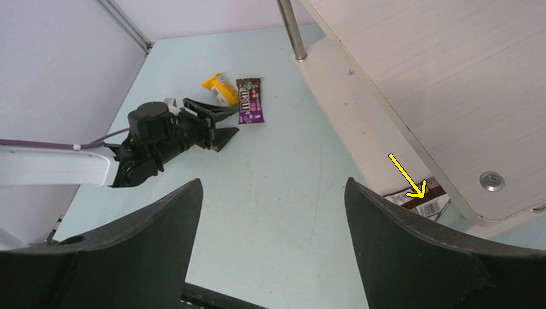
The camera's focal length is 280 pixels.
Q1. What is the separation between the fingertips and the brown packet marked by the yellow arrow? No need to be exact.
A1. 347 mm.

